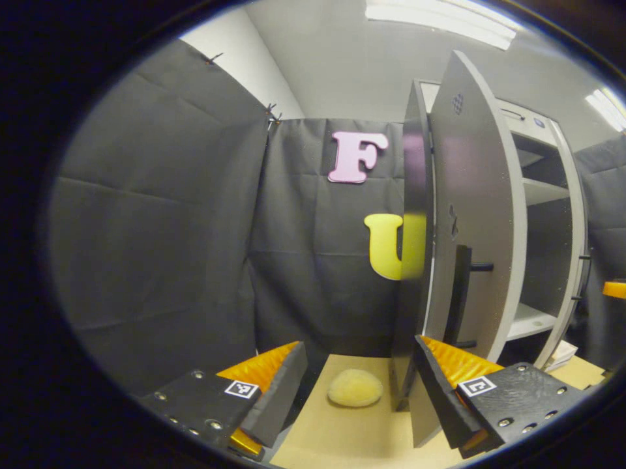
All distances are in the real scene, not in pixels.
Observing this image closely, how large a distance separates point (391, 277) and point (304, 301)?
0.390 metres

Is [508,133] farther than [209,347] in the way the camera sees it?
No

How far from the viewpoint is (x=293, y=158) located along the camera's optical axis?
968 mm

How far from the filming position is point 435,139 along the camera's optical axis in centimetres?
34.6

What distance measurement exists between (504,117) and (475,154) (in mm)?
77

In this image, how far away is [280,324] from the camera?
0.834m

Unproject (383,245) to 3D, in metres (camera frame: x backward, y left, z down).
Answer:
(-0.839, -0.297, 0.052)

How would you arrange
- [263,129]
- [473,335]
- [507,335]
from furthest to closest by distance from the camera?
[263,129]
[473,335]
[507,335]

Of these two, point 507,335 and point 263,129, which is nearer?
point 507,335

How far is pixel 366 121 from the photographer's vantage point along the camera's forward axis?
97.9 centimetres

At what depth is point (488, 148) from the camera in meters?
0.144

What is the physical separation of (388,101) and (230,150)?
2.089 metres

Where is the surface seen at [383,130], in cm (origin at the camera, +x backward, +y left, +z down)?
(-95.3, -35.5, -64.8)

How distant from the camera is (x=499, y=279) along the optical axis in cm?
13.0

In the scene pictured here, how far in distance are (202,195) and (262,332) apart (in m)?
0.684

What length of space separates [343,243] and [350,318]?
371 mm

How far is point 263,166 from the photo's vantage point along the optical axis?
3.148ft

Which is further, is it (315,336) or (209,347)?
(315,336)

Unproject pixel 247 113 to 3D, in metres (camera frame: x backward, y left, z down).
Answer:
(-0.843, 0.360, -0.674)

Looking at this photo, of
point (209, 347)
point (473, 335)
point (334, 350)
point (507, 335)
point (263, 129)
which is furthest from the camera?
point (263, 129)

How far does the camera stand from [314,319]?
0.840 metres

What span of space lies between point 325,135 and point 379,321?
1.058 m

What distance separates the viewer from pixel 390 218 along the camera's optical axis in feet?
2.807
